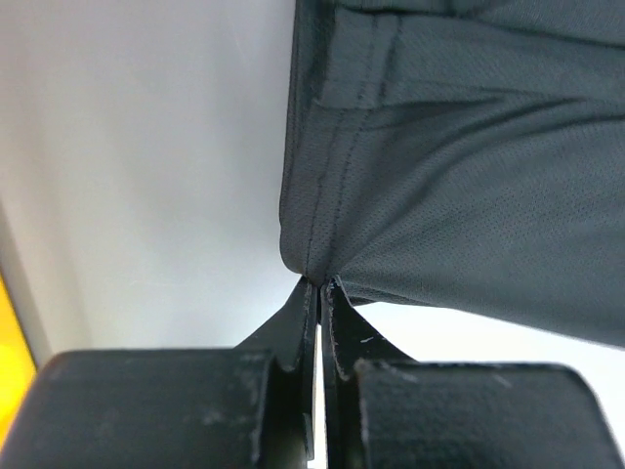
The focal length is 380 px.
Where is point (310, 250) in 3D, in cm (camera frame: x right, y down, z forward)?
(-0.3, 0.5, 13.5)

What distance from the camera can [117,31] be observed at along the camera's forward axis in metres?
0.122

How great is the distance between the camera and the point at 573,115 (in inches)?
4.50

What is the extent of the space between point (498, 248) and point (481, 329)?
2.27 inches

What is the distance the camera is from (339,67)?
10.4cm

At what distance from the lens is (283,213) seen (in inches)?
5.18

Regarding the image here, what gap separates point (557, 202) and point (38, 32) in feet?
0.595

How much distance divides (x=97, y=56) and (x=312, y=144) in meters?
0.080

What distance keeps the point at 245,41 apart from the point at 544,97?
92 millimetres

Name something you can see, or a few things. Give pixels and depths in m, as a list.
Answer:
- hemmed cloth (459, 196): 0.125 m

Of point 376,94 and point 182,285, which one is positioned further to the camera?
point 182,285

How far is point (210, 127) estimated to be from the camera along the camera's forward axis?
0.136m

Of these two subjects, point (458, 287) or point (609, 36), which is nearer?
point (609, 36)

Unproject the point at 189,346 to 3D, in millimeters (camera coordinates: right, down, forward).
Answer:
(-68, 59, 202)

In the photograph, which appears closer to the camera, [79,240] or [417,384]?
[417,384]

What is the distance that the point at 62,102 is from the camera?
0.136 meters

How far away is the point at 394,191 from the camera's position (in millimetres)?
124

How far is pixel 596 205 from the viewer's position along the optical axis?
0.129m
